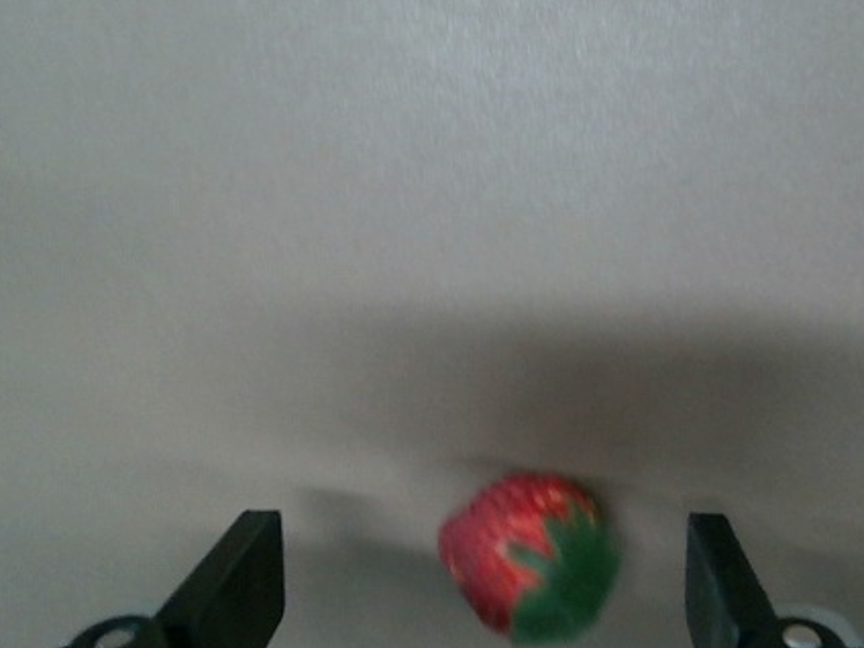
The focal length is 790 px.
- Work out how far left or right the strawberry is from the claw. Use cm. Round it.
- It comes to 1 centimetre to the right.
